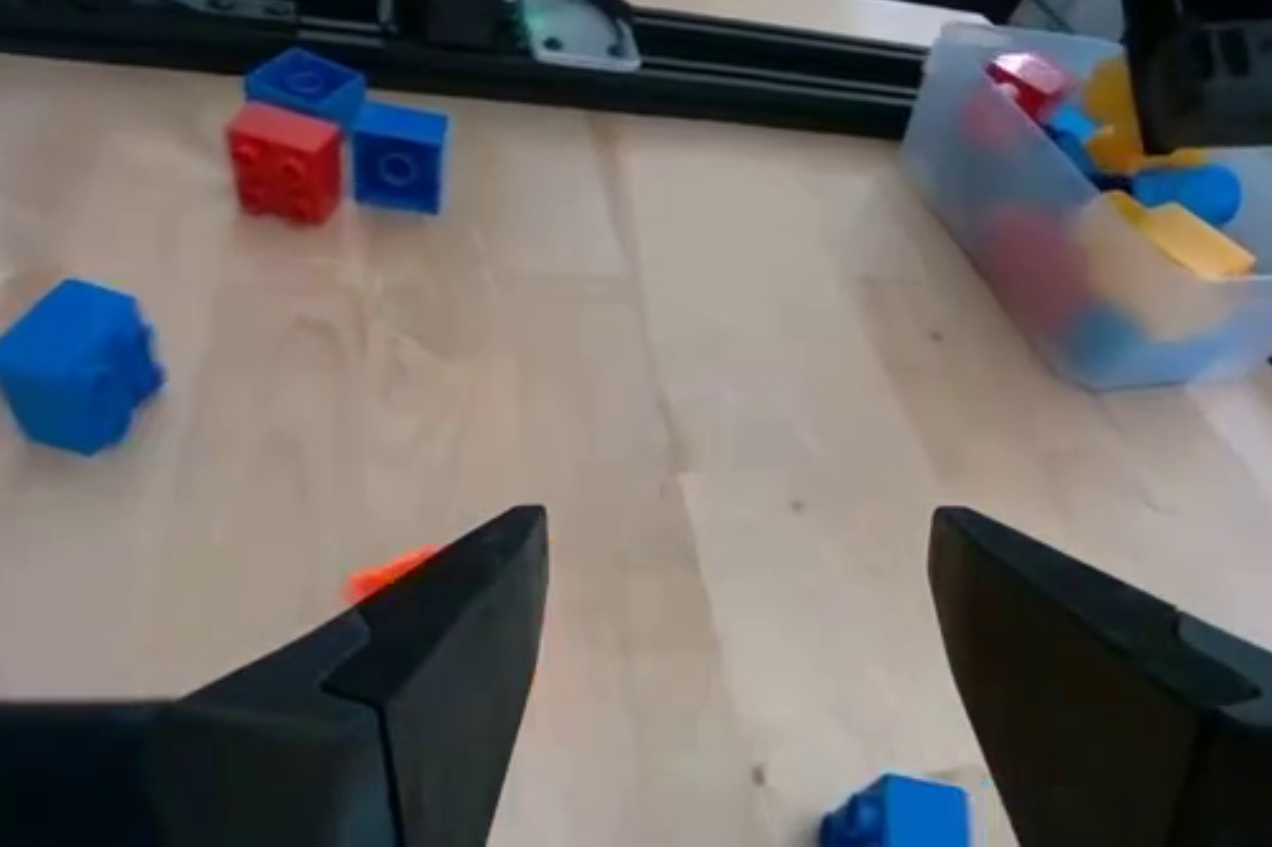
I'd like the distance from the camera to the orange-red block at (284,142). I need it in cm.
Roughly 27.2 centimetres from the viewpoint.
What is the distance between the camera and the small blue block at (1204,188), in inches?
I'd say 13.5 inches.
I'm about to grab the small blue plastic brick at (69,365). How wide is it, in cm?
Approximately 4.1 centimetres.
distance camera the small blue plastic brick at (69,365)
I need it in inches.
The camera is 7.8 inches from the small blue plastic brick at (69,365).
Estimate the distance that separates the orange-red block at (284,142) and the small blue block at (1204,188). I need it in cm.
roughly 36.3 centimetres
